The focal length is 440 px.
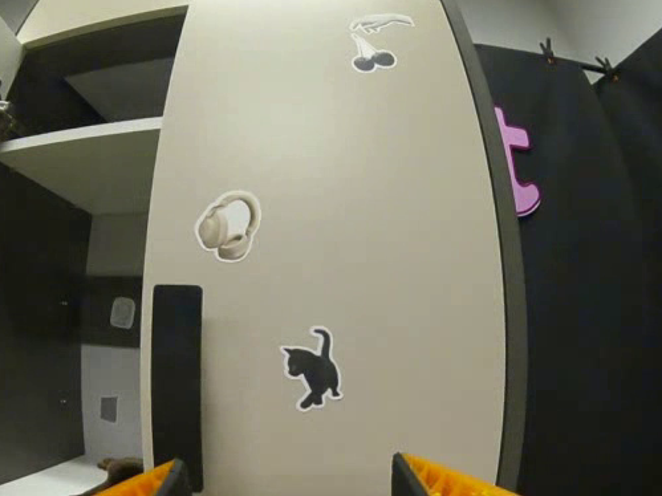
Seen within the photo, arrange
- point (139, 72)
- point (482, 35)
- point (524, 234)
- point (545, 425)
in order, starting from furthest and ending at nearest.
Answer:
point (482, 35) > point (524, 234) > point (545, 425) > point (139, 72)

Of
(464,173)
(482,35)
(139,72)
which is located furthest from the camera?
(482,35)

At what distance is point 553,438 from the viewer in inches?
26.72

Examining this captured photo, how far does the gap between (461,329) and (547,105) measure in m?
0.94

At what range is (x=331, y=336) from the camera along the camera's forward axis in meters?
0.28

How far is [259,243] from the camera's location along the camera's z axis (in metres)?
0.29

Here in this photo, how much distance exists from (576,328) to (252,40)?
0.81 metres

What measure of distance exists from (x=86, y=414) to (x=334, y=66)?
63.1 cm

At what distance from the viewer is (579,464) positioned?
649 mm

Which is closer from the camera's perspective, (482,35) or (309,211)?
(309,211)

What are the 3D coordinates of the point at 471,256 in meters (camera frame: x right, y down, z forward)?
(0.104, 0.007, 0.298)

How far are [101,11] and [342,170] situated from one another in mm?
381

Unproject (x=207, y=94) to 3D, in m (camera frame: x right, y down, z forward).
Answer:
(-0.101, -0.149, 0.326)

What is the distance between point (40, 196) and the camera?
1.486ft

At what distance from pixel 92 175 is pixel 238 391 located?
0.36 meters

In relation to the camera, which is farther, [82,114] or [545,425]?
[545,425]

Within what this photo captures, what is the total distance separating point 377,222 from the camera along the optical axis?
0.30m

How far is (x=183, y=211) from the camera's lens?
0.971 ft

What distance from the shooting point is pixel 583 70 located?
0.97 meters

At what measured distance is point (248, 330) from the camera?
27.6 centimetres

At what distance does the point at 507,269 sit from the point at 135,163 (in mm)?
402

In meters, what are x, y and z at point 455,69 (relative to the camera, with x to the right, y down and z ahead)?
(0.117, -0.183, 0.343)

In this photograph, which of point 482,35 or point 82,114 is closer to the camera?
point 82,114
